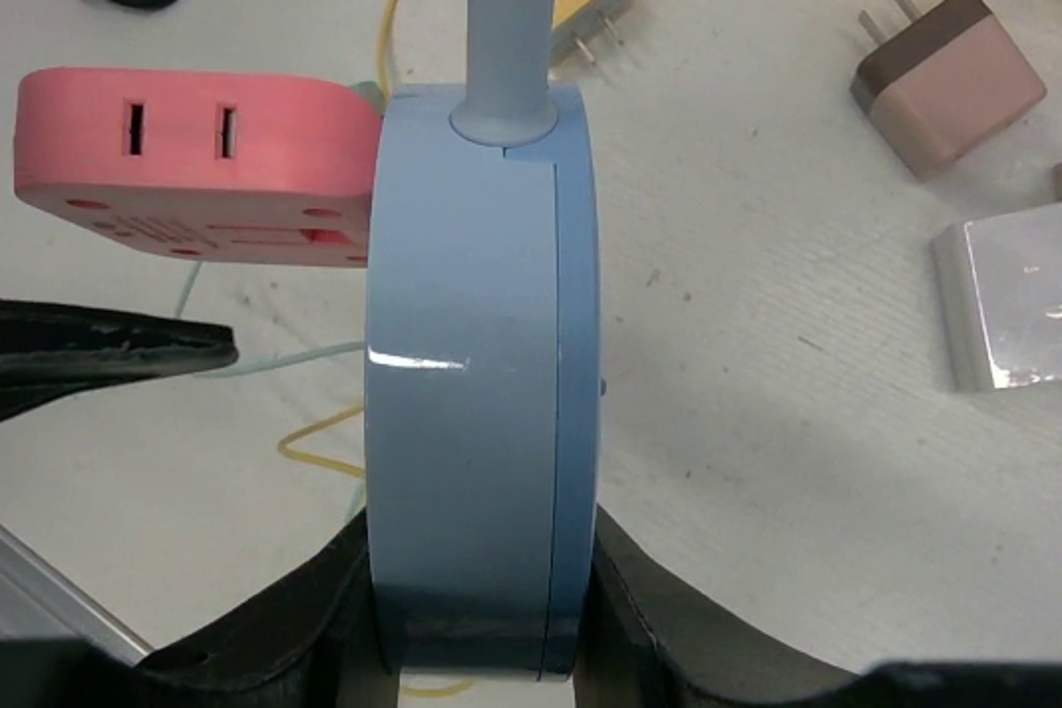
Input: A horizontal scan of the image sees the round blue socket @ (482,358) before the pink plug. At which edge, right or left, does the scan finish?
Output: Left.
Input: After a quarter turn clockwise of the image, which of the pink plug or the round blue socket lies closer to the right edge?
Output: The pink plug.
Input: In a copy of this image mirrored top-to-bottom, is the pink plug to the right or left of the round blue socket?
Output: Left.
